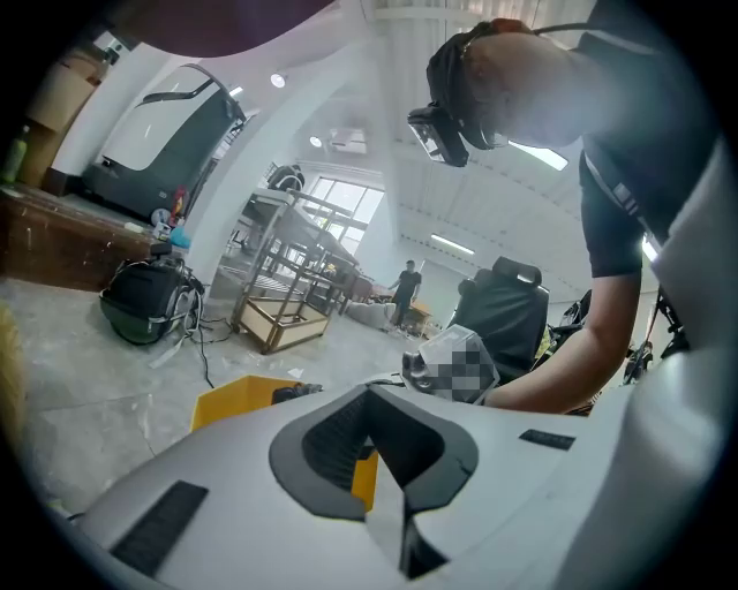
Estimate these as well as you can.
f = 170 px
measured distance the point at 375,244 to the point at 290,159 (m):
5.61
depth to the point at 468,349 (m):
0.16
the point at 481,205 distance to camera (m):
2.78
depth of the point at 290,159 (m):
6.06
